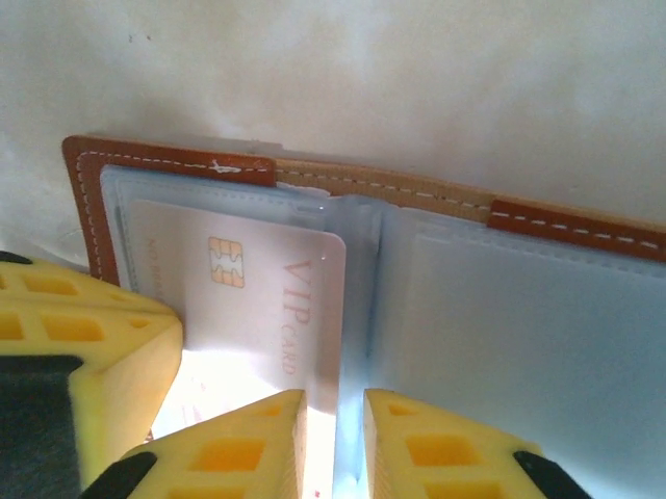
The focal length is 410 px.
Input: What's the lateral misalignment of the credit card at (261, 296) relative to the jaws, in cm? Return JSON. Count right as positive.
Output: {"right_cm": -1.6}
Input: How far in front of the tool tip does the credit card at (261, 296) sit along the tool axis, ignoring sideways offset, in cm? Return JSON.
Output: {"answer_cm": 0.8}
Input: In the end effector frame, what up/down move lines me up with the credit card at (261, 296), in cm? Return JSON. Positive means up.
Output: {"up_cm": 2.5}
